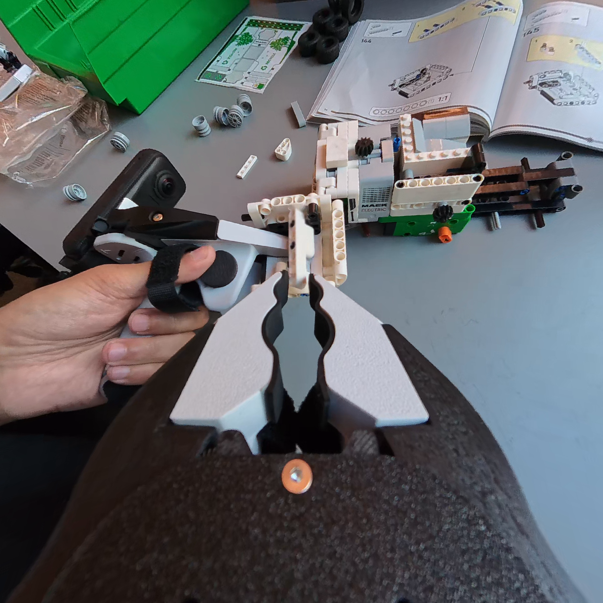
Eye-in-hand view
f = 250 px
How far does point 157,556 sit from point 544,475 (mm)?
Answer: 227mm
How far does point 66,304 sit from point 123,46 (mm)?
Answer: 362mm
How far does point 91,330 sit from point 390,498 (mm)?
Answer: 177mm
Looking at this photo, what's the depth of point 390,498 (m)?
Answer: 0.047m
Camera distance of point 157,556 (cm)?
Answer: 4.0cm
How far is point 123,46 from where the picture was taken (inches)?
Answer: 12.1in
